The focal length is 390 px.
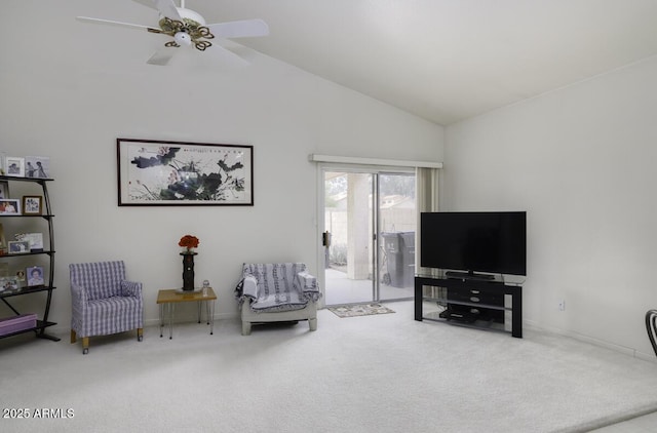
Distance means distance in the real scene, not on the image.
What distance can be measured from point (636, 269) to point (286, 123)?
412cm

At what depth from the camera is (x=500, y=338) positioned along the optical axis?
161 inches

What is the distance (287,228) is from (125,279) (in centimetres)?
201

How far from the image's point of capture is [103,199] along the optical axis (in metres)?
4.38

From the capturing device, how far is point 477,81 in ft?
14.5

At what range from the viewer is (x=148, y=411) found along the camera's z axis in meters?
2.56

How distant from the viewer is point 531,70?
12.9ft

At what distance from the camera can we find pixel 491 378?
3.09 meters

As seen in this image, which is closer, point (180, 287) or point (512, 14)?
point (512, 14)

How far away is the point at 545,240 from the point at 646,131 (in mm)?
1429

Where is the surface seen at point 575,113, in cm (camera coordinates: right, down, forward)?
(257, -107, 403)

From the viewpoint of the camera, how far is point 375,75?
488 centimetres

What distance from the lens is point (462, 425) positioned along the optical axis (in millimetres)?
2404

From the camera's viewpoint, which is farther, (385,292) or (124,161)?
(385,292)

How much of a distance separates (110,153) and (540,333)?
520cm

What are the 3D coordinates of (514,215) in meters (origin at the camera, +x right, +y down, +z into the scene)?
(2.09, -0.01, 4.34)

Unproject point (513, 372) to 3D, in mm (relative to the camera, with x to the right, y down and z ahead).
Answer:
(1528, 1291, 3195)

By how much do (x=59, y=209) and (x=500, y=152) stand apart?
17.2ft

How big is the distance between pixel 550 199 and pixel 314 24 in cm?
319

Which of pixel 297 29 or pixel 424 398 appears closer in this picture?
pixel 424 398

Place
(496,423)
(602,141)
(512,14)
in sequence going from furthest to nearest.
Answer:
(602,141), (512,14), (496,423)

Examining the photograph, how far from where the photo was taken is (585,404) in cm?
266

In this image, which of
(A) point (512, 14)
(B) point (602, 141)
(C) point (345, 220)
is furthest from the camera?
(C) point (345, 220)
